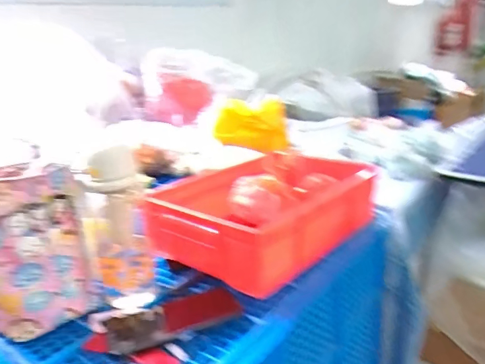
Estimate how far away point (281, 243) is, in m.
0.653
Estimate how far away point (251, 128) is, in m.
1.171
